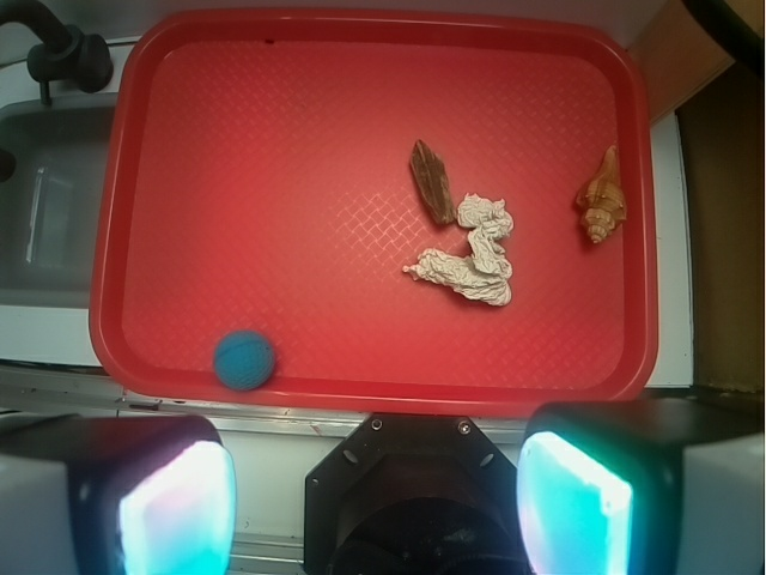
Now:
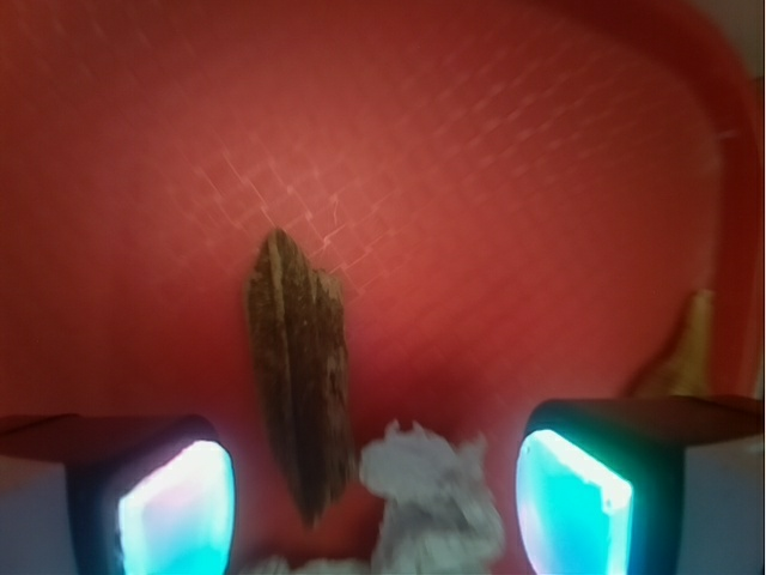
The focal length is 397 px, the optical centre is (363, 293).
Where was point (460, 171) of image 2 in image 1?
[480, 116]
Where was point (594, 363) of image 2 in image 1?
[557, 181]
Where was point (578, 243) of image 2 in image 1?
[537, 134]
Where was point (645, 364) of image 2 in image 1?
[586, 181]
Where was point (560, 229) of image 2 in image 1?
[527, 130]
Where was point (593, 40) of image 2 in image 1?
[529, 56]
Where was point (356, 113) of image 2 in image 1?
[437, 104]
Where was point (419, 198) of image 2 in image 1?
[465, 128]
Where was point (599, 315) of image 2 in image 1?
[555, 162]
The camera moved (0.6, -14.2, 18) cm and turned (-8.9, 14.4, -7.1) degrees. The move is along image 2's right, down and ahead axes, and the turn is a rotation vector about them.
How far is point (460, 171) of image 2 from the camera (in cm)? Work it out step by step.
Same point in image 1: (480, 116)
Lens distortion: small
Corrected for the turn = (480, 116) rotated by (8.9, -14.4, 7.1) degrees = (407, 58)
Disparity in y = 58 - 171 = -113 px
Pixels from centre = 58 - 293 = -235 px
Depth = (focal length * move down - pixels from centre * move ahead) / disparity = (397 * (-14.2) - (-235) * 18) / (-113) = (-5637.4 - (-4230)) / (-113) = -1407.4 / (-113) = 12.5 cm
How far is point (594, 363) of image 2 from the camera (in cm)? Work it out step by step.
Same point in image 1: (557, 181)
Lens distortion: small
Corrected for the turn = (557, 181) rotated by (8.9, -14.4, 7.1) degrees = (466, 143)
Disparity in y = 143 - 363 = -220 px
Pixels from centre = 143 - 293 = -150 px
Depth = (focal length * move down - pixels from centre * move ahead) / disparity = (397 * (-14.2) - (-150) * 18) / (-220) = (-5637.4 - (-2700)) / (-220) = -2937.4 / (-220) = 13.4 cm
